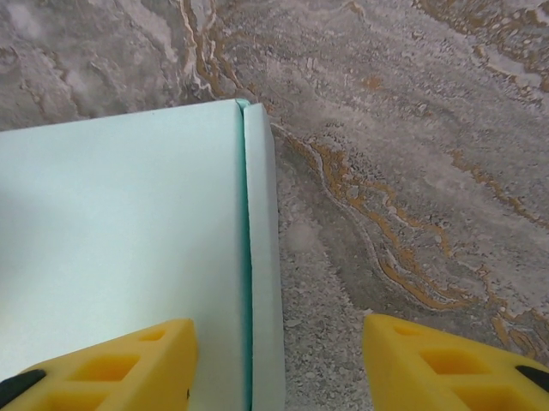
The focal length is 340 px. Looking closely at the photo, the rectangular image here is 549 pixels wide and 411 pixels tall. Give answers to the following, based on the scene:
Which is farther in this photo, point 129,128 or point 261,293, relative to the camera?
point 129,128

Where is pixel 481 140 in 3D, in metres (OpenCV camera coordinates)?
(0.083, -0.026, 0.134)

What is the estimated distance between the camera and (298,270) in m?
0.138

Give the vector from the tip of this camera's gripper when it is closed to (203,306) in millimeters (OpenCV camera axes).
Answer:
(-22, -6, 5)

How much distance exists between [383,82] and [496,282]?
3.63 inches

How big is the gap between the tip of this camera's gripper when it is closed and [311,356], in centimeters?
4.7

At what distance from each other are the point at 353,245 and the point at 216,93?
9.5 cm

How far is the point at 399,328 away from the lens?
0.267 ft

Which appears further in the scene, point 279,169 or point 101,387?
point 279,169

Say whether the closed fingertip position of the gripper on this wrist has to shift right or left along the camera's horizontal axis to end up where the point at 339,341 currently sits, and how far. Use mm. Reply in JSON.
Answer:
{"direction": "right", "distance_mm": 24}

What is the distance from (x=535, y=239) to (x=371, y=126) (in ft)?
0.249

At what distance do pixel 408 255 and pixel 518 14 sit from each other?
113 mm

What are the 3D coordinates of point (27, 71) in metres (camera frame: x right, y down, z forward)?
(-0.137, -0.074, 0.183)

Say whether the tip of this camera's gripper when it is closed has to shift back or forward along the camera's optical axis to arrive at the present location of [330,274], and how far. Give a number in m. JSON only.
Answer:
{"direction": "forward", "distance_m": 0.042}

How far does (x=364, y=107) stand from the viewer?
0.476ft

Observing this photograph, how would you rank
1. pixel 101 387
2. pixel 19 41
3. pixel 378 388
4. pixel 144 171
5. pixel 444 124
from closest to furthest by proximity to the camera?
pixel 101 387 → pixel 378 388 → pixel 144 171 → pixel 444 124 → pixel 19 41

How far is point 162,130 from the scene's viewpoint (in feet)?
0.375

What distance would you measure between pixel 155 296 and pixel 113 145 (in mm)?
55

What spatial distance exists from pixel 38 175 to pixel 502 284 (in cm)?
17.5

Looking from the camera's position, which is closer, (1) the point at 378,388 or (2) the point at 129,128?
(1) the point at 378,388

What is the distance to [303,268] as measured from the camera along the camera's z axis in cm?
13.8

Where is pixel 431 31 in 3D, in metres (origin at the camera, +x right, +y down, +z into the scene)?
(0.068, -0.077, 0.146)

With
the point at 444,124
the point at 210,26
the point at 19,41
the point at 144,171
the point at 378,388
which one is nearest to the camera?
the point at 378,388

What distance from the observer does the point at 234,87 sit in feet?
0.519

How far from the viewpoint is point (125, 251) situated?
10.7cm

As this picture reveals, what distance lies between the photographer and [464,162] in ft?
0.439

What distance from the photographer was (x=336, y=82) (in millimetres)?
149
